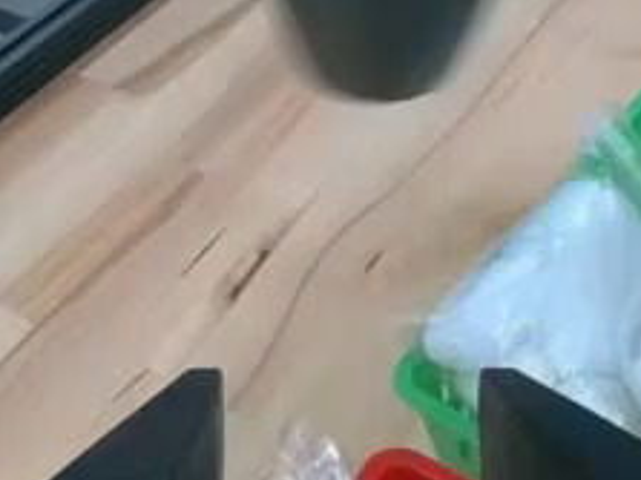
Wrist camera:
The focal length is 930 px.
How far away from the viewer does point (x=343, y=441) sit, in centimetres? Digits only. 28.2
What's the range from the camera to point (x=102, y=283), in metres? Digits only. 0.332
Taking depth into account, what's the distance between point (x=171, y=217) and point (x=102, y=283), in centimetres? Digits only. 3.9
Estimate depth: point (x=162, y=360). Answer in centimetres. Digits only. 30.6
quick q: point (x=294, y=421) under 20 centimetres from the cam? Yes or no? no
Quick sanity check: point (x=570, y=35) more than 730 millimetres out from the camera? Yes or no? no
